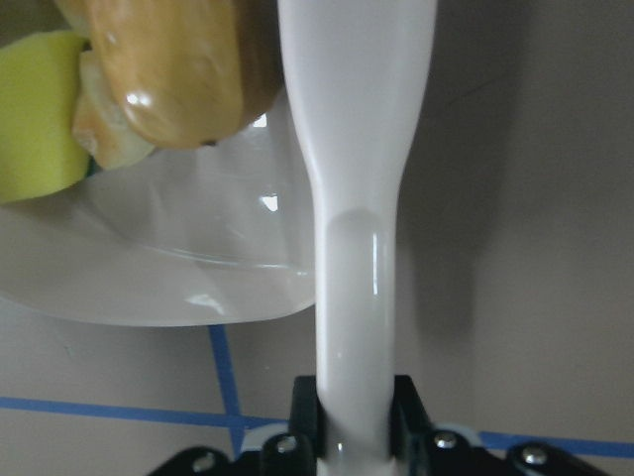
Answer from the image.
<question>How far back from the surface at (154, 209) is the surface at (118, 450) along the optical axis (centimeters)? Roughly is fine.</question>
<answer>My estimate is 8cm.</answer>
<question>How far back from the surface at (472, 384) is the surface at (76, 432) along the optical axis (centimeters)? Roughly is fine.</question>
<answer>My estimate is 8cm.</answer>
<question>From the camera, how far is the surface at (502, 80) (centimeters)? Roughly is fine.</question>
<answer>The camera is 17cm from the surface at (502, 80).</answer>
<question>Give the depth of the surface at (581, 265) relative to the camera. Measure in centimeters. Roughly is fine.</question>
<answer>Somewhere near 19cm.</answer>
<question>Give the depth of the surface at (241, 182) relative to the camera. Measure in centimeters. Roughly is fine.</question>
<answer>It's about 21cm away.</answer>
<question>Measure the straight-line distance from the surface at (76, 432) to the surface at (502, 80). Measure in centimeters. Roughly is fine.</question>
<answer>Best guess: 32cm.</answer>
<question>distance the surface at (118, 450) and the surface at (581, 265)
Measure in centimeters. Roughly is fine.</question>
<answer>Approximately 29cm.</answer>
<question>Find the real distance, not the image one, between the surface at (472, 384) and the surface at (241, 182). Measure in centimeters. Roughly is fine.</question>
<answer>They're about 15cm apart.</answer>
